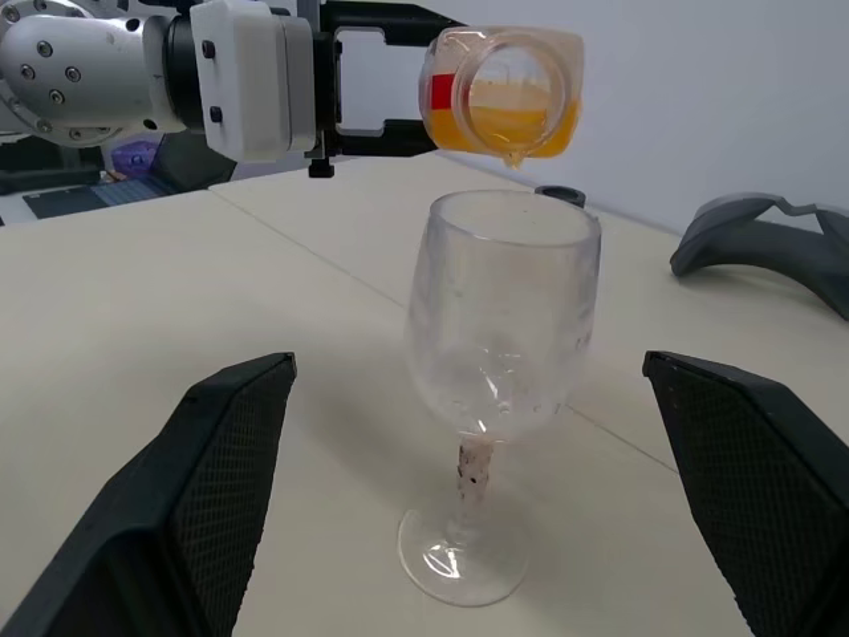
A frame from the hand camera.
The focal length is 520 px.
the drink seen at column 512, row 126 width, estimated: 5 cm
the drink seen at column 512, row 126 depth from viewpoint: 17 cm
